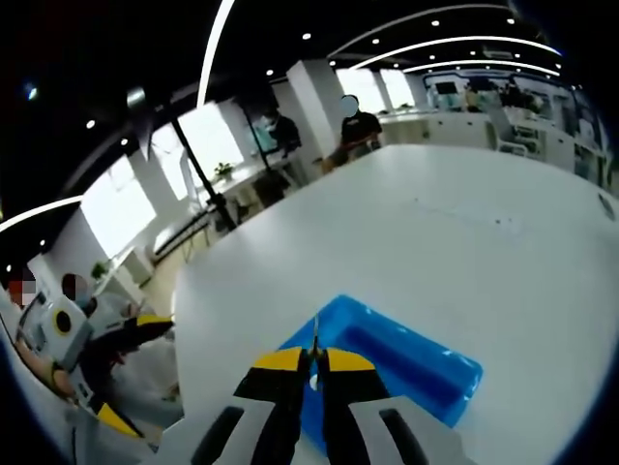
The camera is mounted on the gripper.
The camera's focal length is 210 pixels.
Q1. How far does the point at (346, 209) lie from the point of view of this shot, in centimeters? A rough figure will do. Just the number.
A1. 50

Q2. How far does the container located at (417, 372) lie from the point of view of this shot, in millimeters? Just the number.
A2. 156

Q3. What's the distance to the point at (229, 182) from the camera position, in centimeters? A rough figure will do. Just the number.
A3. 234

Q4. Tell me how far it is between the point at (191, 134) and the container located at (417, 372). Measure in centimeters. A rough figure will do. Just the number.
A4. 446

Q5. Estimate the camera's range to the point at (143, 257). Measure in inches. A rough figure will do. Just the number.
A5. 120

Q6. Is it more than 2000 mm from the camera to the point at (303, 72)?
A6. Yes.

